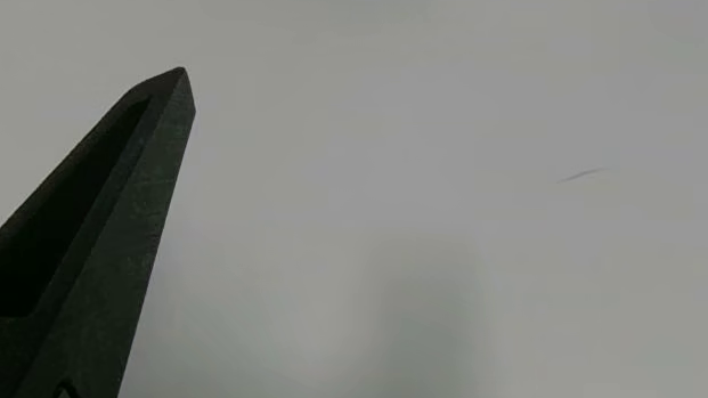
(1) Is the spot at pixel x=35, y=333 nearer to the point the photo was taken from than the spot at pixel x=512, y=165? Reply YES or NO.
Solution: YES
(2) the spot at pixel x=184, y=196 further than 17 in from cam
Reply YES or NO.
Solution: NO
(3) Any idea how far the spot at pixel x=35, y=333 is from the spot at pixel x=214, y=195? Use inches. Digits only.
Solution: 7.9
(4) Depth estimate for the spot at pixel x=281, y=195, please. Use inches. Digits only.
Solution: 10.9
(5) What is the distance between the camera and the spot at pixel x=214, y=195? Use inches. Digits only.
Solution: 10.8
